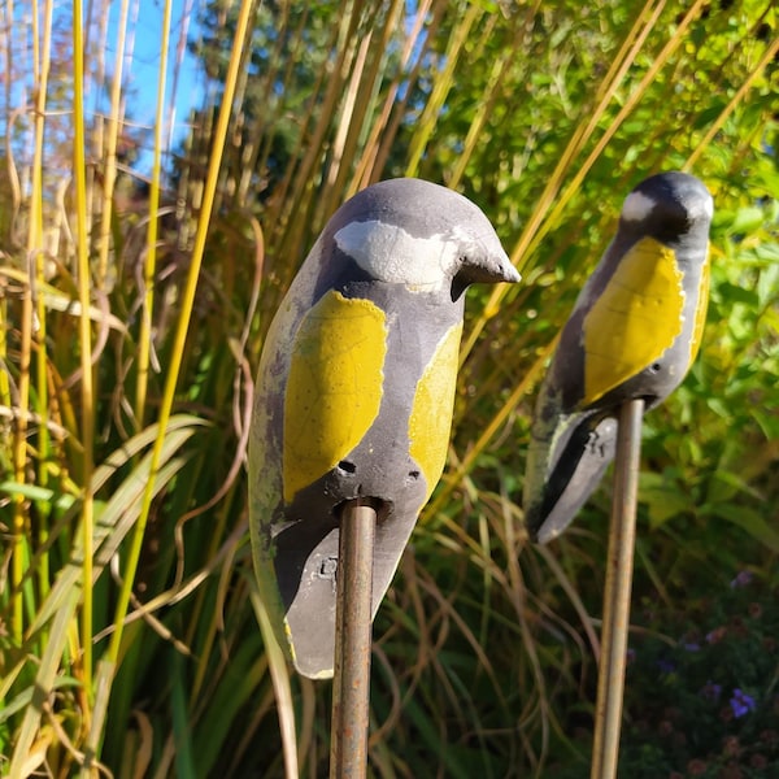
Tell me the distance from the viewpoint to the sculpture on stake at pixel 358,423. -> 328 millimeters
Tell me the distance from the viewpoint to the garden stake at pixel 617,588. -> 451 millimeters
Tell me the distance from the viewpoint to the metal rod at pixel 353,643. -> 331 millimeters
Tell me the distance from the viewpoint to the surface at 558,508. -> 482 millimeters
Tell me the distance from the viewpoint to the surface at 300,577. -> 362 millimeters
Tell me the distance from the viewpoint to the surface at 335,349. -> 323 millimeters
